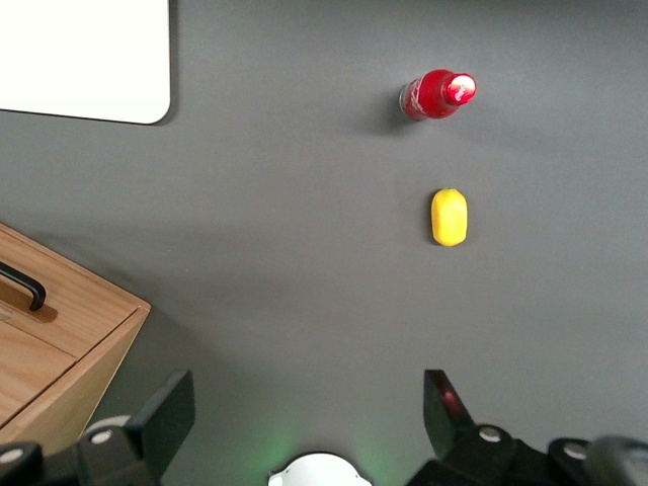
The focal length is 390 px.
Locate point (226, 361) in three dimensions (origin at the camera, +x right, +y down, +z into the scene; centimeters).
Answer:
(-16.6, 19.3, 63.3)

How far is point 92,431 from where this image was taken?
9.8 cm

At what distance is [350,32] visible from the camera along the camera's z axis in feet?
1.621

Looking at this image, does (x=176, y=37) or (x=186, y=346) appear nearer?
(x=176, y=37)

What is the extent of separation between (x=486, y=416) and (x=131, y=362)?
0.605 m

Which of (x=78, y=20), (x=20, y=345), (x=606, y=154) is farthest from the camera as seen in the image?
(x=606, y=154)

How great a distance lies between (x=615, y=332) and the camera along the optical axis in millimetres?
625

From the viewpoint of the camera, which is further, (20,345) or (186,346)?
(186,346)

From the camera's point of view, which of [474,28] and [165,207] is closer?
[474,28]

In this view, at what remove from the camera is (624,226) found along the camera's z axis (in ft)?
1.880

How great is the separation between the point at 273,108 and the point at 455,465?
0.504m

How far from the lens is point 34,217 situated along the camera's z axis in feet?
1.832

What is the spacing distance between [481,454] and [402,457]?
2.288 ft

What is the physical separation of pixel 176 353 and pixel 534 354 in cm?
58.2

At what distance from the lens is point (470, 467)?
79 mm

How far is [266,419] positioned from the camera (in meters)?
0.666

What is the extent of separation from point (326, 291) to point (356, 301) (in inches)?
1.96

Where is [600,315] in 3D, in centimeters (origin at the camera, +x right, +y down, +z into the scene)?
(43.4, 11.5, 61.6)

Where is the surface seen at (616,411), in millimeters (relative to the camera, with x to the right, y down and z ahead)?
(498, 291, 670)

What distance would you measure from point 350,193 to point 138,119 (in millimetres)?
304

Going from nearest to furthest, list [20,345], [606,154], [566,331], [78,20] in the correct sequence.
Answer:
[20,345], [78,20], [606,154], [566,331]

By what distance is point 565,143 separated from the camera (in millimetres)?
537

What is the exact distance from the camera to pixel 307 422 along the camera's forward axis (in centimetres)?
66.9
